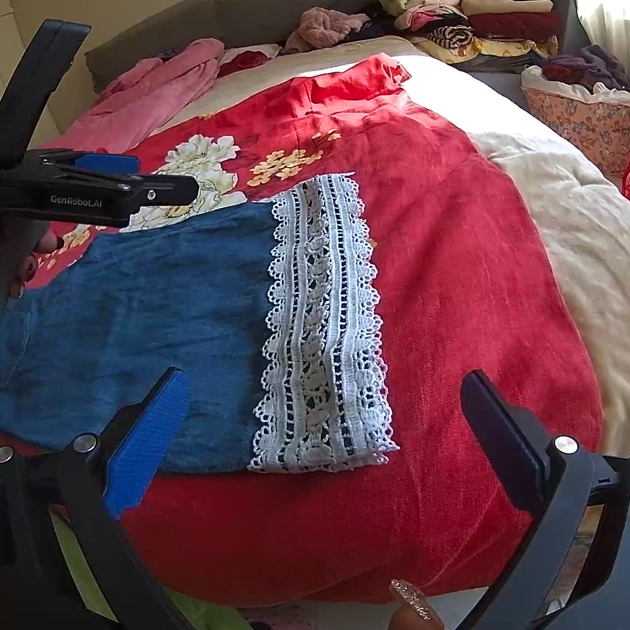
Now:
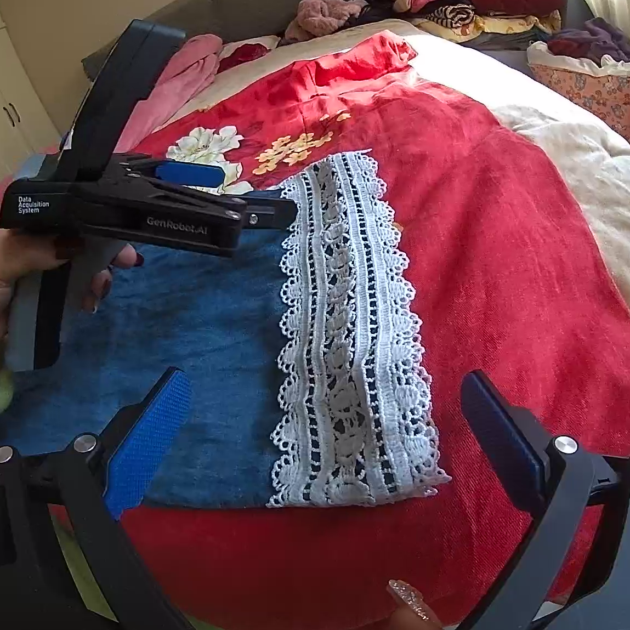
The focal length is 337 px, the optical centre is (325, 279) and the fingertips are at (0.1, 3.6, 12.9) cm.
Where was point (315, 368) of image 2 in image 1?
[293, 356]
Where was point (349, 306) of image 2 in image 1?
[324, 306]
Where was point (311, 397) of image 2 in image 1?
[289, 379]
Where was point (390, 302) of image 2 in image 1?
[358, 305]
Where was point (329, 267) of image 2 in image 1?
[310, 274]
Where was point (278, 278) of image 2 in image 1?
[266, 280]
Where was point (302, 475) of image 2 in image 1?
[279, 442]
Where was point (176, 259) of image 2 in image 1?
[174, 258]
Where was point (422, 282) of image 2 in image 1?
[387, 290]
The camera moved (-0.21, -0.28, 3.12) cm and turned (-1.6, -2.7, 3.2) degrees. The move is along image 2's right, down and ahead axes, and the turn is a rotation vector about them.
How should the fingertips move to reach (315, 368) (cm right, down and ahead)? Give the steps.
Match in image 1: (293, 356)
Lens distortion: small
Without the rotation = (293, 356) rotated by (1.6, 2.7, -3.2) degrees = (313, 347)
Disparity in y = 347 - 368 = -21 px
Pixels from centre = 347 - 279 = 68 px
Depth = (focal length · move down - pixels from centre · move ahead) / disparity = (337 · (-0.28) - 68 · 3.12) / (-21) = (-94.36 - 212.16) / (-21) = -306.52 / (-21) = 14.6 cm
Right of the camera ≈ -0.5 cm
Down from the camera ≈ 4.0 cm
Offset = (right, down, depth) - fingertips = (-0.5, 4.0, 14.6) - (0.1, 3.6, 12.9) = (-0.6, 0.4, 1.7) cm
Between the fingers? no
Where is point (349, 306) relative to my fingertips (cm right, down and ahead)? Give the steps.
Match in image 1: (324, 306)
Lens distortion: small
Without the rotation = (324, 306) rotated by (1.6, 2.7, -3.2) degrees = (341, 296)
Disparity in y = 296 - 306 = -10 px
Pixels from centre = 296 - 279 = 17 px
Depth = (focal length · move down - pixels from centre · move ahead) / disparity = (337 · (-0.28) - 17 · 3.12) / (-10) = (-94.36 - 53.04) / (-10) = -147.4 / (-10) = 14.7 cm
Right of the camera = (x - centre x) · depth / focal length = (349 - 325) · 14.7 / 337 = 1.0 cm
Down from the camera = (y - centre y) · depth / focal length = (306 - 279) · 14.7 / 337 = 1.2 cm
Offset = (right, down, depth) - fingertips = (1.0, 1.2, 14.7) - (0.1, 3.6, 12.9) = (0.9, -2.4, 1.8) cm
Between the fingers? no
